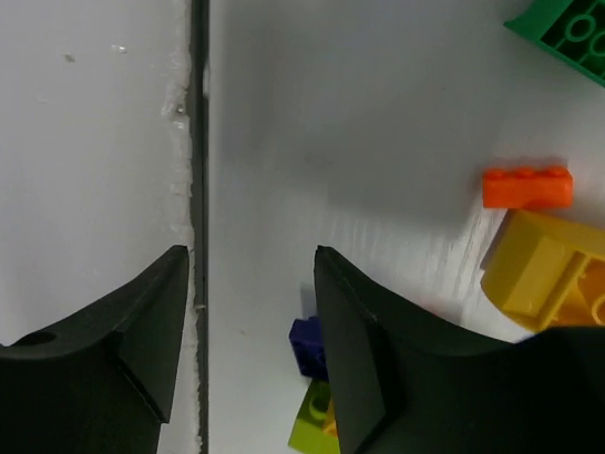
Is it the green lego at (564, 21) or the small red-orange lego at (522, 187) that is farther from the gripper's fingertips?
1. the green lego
2. the small red-orange lego
1

Does the yellow lego at (544, 276) have to move left or right to be centred horizontally in the picture?
1. left
2. right
1

If the robot picked up the yellow lego at (544, 276), which way would it have to carry it in the image to reach the green lego at (564, 21), down or up?
1. down
2. up
2

